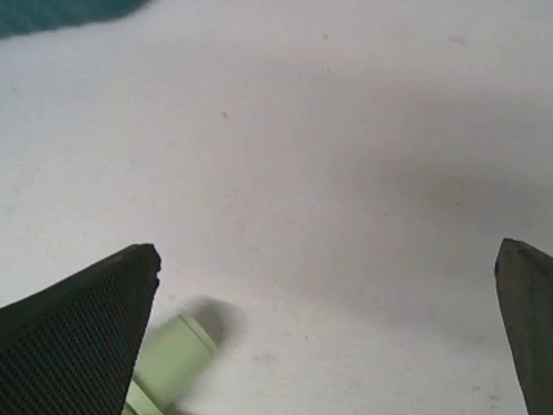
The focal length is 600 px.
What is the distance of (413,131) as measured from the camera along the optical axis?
1.011 ft

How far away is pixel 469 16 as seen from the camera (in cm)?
32.8

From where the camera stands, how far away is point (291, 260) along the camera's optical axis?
0.968 feet

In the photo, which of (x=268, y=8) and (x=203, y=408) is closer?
(x=203, y=408)

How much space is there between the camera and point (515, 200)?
28.7 centimetres

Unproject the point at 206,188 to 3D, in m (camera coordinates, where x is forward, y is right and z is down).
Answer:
(0.316, -0.036, -0.010)

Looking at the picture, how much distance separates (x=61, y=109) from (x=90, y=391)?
263 mm

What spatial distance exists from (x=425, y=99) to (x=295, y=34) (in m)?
0.09

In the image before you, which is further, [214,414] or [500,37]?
[500,37]

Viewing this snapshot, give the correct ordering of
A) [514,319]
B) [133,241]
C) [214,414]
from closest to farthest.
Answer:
[514,319]
[214,414]
[133,241]

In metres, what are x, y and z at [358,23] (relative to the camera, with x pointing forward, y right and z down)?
(0.337, 0.047, -0.105)

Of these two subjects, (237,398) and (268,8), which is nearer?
(237,398)

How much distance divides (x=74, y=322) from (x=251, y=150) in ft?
0.71

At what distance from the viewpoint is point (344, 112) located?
12.54 inches

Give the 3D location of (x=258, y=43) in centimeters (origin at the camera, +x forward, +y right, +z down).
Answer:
(34.3, -1.0, -9.4)

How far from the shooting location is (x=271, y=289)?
29.2 centimetres

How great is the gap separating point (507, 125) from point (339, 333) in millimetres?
137

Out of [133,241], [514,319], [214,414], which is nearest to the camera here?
[514,319]

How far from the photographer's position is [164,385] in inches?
10.12

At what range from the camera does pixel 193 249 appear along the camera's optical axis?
0.31 metres

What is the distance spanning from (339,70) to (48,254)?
0.596ft

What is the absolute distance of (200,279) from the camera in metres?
0.30

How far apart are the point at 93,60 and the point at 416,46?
0.19 metres
